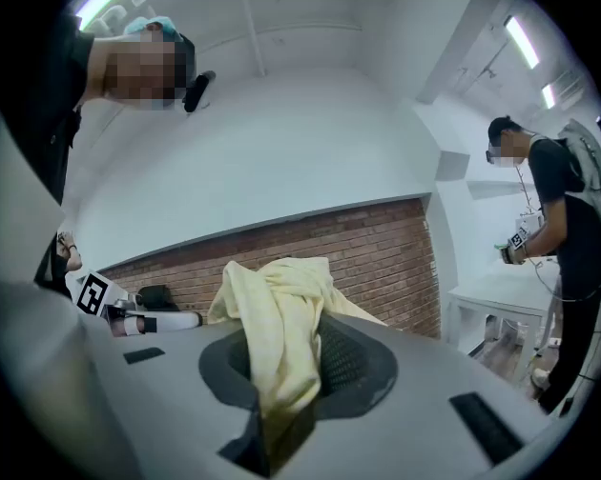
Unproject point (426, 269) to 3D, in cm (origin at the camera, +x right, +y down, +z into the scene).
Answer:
(89.9, 20.7, 83.0)

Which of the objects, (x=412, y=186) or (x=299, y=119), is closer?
(x=412, y=186)

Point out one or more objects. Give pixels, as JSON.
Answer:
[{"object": "cloth", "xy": [276, 337]}]

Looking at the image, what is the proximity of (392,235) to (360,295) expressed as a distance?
447 millimetres

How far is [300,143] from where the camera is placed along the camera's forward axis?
0.832 m

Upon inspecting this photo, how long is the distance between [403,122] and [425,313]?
1.424 metres

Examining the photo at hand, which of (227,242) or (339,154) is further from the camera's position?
(227,242)

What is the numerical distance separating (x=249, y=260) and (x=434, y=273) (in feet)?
4.301

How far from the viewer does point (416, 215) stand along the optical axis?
34.44 inches

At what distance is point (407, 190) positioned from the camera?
2.501 feet

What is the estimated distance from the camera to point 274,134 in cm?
85.0

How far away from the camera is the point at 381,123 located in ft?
2.736

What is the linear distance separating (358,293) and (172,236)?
1.282m

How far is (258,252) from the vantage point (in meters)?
0.894

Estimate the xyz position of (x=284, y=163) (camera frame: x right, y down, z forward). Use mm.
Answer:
(-96, -467, 818)

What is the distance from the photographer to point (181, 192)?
833 mm

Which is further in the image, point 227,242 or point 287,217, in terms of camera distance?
point 227,242

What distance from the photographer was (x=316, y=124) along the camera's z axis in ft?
2.783
